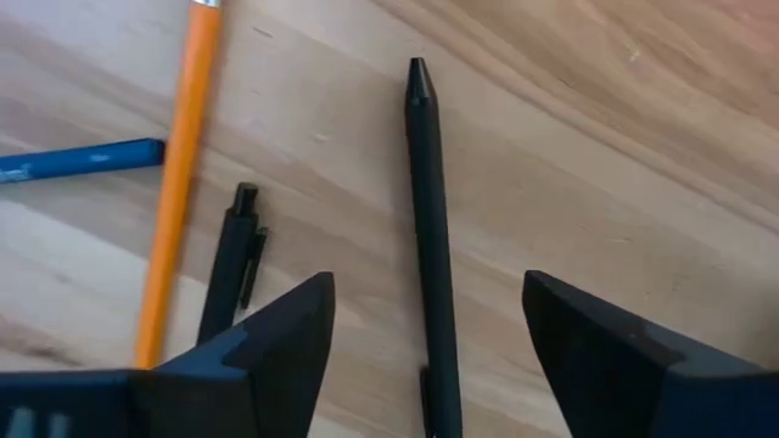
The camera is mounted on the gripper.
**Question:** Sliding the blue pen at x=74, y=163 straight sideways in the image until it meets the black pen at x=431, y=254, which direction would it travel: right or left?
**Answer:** right

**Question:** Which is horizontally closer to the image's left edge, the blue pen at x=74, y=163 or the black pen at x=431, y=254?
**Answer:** the blue pen

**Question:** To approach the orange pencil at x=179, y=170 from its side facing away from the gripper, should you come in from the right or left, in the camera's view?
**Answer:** left

